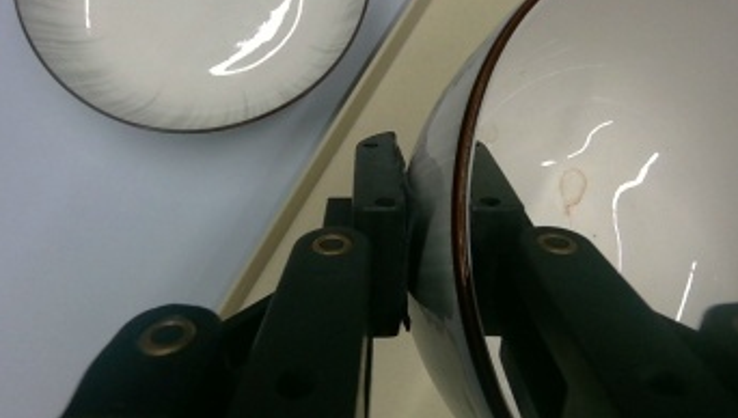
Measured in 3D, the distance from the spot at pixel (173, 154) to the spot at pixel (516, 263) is 232 mm.
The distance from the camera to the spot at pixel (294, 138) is 260 mm.
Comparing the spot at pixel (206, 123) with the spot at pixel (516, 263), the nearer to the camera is the spot at pixel (516, 263).
